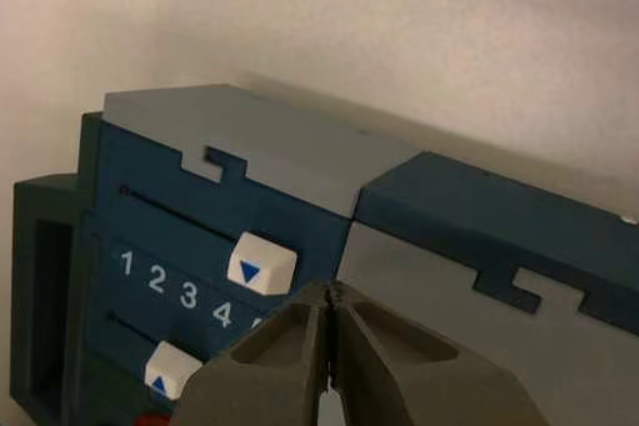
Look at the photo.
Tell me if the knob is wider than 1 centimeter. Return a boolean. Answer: True
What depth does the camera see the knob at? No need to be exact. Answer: 16 centimeters.
